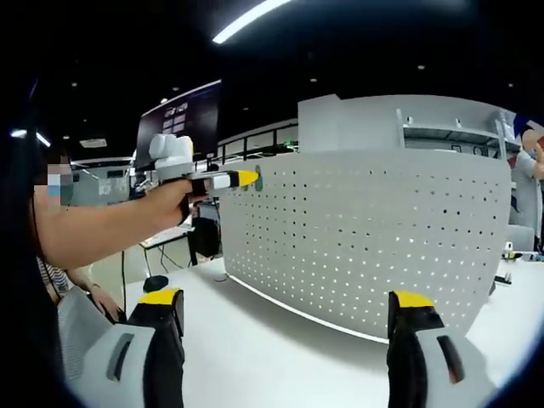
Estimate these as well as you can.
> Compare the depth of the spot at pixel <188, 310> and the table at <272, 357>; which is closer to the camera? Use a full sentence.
Comparing how far the spot at pixel <188, 310> and the table at <272, 357> are from the camera, the nearer is the table at <272, 357>.
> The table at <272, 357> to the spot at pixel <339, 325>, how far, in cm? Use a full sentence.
The straight-line distance between the table at <272, 357> and the spot at pixel <339, 325> is 16.1 cm.
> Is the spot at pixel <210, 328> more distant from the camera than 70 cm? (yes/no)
no
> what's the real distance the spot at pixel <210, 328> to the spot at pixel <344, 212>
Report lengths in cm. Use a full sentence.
The distance of the spot at pixel <210, 328> from the spot at pixel <344, 212> is about 38.0 cm.
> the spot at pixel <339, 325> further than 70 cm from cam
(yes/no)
no
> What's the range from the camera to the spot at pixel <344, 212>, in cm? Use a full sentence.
From the viewpoint of this photo, the spot at pixel <344, 212> is 29.9 cm away.
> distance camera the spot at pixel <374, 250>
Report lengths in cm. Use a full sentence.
Looking through the camera, the spot at pixel <374, 250> is about 26.9 cm away.
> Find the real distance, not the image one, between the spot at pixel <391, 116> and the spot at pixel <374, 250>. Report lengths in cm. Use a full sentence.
Measured in 3D, the distance from the spot at pixel <391, 116> to the spot at pixel <374, 250> is 278.8 cm.
